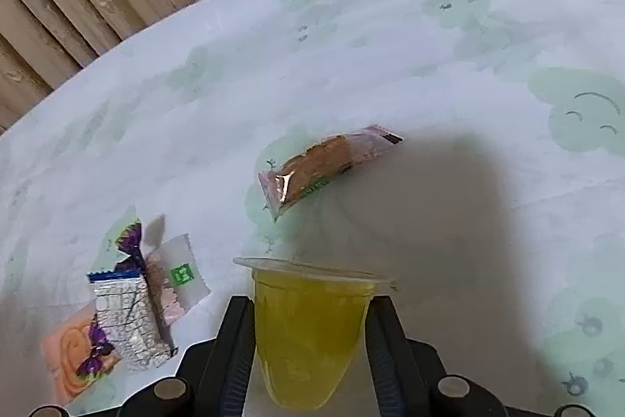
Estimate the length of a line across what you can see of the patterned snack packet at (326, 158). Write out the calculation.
Physical size ≈ 6.4 cm
Opposite edges: (265, 197), (380, 126)
Size in pixels = √((380 − 265)² + (197 − 126)²) = 135 px
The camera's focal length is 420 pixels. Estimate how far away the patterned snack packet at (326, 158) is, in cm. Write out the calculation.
Distance = focal length × physical size / size in pixels = 420 × 6.4 / 135 = 19.9 cm
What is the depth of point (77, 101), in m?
0.430
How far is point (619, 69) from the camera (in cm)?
15.1
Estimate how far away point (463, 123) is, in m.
0.178
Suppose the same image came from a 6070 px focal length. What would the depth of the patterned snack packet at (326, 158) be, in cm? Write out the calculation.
Distance = focal length × physical size / size in pixels = 6070 × 6.4 / 135 = 287.8 cm
